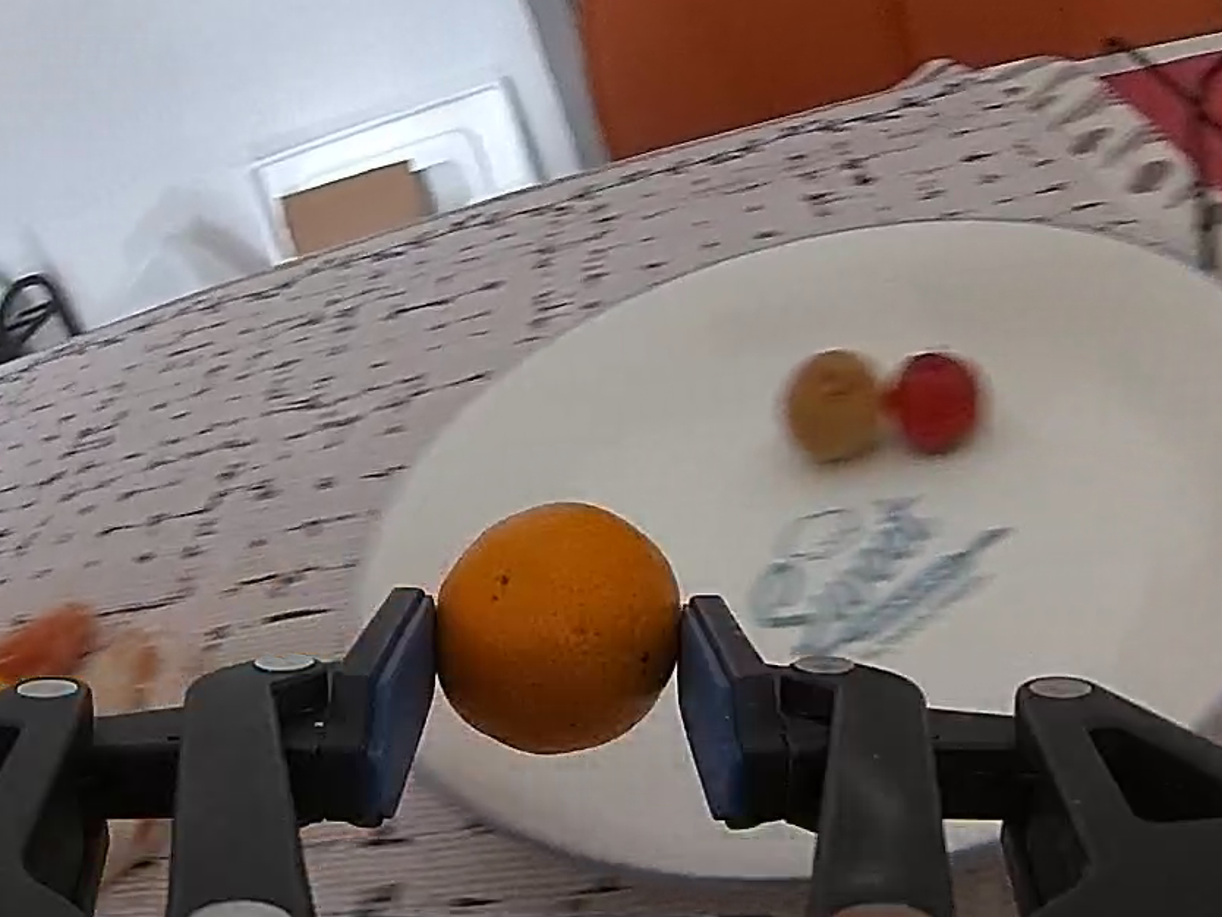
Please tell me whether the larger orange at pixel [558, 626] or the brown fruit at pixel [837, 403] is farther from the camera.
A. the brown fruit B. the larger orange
A
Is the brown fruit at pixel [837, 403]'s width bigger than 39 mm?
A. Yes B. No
B
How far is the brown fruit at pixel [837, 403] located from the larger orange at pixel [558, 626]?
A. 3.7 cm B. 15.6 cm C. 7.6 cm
B
